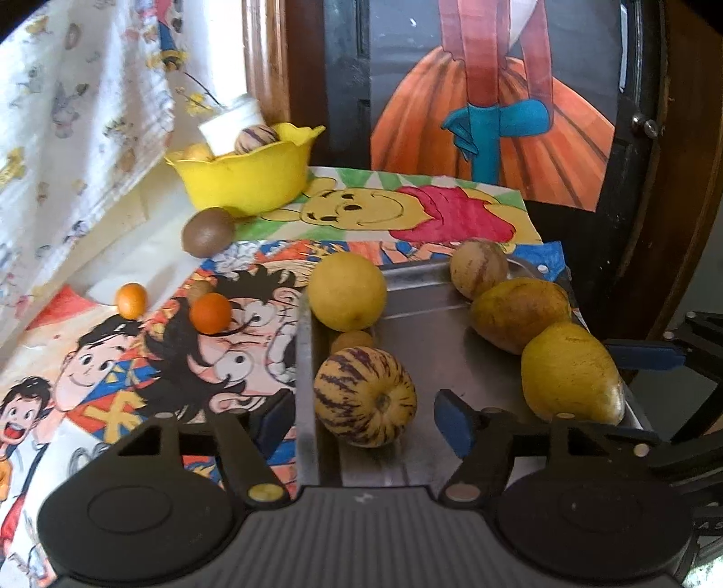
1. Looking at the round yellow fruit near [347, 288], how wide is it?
5.3 cm
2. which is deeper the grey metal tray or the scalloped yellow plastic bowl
The scalloped yellow plastic bowl
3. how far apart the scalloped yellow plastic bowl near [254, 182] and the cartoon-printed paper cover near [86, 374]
27.4 cm
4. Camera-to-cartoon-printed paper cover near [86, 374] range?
20.2 cm
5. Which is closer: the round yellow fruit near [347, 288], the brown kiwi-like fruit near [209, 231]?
The round yellow fruit
